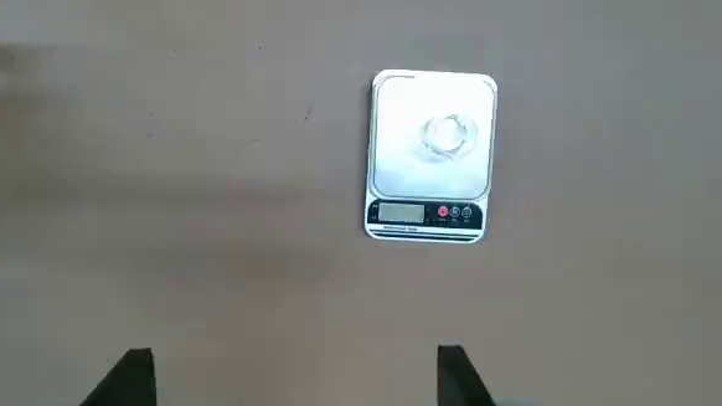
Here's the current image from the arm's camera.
Horizontally, the scale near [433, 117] is offset from the gripper to the right.
Along the gripper's pointing direction, the scale lies ahead of the fingertips by 0.416 metres.
